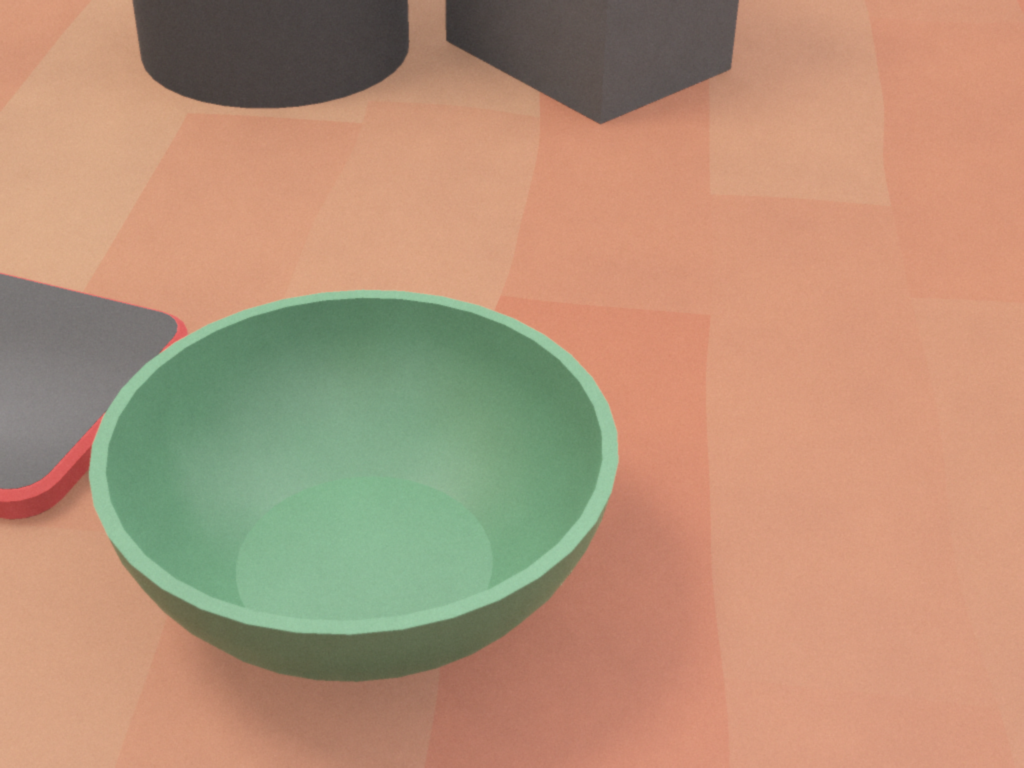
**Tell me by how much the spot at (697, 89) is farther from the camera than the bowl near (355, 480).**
15.4 centimetres.

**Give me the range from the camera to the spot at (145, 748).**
Maybe 27.0 centimetres.

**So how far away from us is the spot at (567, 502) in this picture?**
Its depth is about 29.5 centimetres.

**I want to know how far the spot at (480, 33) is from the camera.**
It's about 48.3 centimetres away.

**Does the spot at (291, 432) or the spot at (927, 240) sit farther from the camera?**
The spot at (927, 240), by depth.

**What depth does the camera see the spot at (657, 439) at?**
Roughly 34.0 centimetres.

